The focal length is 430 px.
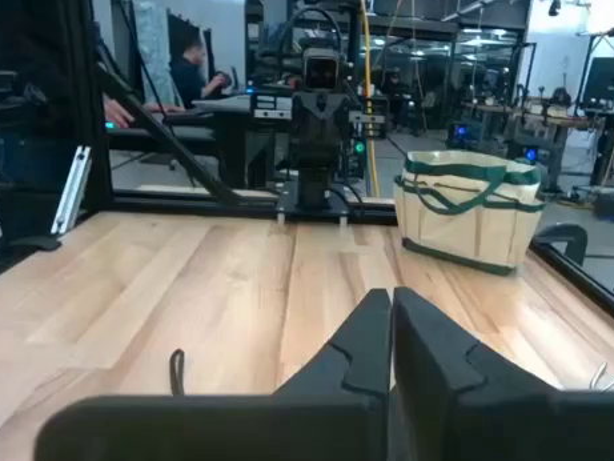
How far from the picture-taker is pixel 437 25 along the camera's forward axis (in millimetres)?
5026

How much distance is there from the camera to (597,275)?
2671mm

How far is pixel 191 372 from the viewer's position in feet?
1.22

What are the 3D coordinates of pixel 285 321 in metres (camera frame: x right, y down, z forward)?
(-0.021, 0.095, 0.454)

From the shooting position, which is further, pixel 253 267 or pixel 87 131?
pixel 87 131

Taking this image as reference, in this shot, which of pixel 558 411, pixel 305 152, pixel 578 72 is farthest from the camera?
pixel 578 72

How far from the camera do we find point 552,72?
185.45 inches

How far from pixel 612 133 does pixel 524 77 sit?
1180 mm

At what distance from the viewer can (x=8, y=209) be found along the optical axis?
0.77 metres

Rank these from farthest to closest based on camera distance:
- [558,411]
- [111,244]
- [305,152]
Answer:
[305,152] → [111,244] → [558,411]

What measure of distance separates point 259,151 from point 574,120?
4.52m

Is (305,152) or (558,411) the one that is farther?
(305,152)

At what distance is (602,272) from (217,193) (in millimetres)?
2934

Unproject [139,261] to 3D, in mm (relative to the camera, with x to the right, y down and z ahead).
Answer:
(-215, 41, 580)

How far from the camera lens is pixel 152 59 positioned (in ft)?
16.39

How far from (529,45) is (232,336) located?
5.54m

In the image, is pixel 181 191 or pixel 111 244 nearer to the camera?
pixel 111 244

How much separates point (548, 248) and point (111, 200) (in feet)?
2.39

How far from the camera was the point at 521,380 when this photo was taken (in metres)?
0.06

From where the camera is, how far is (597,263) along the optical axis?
9.405 feet

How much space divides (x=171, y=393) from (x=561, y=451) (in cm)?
35.5

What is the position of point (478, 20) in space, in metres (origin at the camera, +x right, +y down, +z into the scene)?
(2.015, -2.466, 4.862)

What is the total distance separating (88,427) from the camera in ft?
0.12
